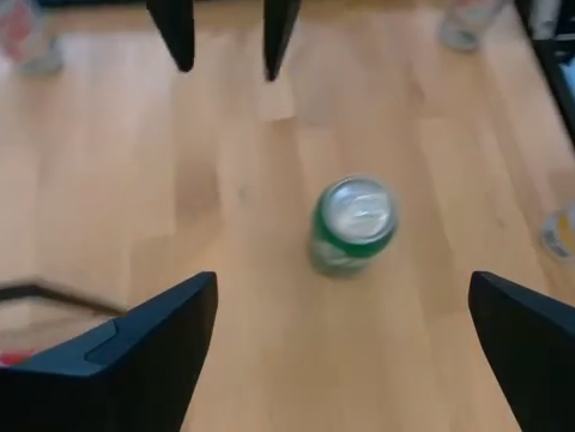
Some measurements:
How far away does point (149, 319) sit from the point where this was shot in centimetres? Just the number. -> 7.6
Let me know the depth of point (174, 208). (in centimetres) Just the number. -> 41.3
What distance is point (507, 215) from the camera at in centimetres? Just the number. -> 41.7
Give the depth of point (418, 37) relative to the camera. (in centimetres) Just the number. -> 49.6
Tell me how far into the scene point (216, 240) sits, measured from the camera. (in centimetres) Just the number. -> 40.2
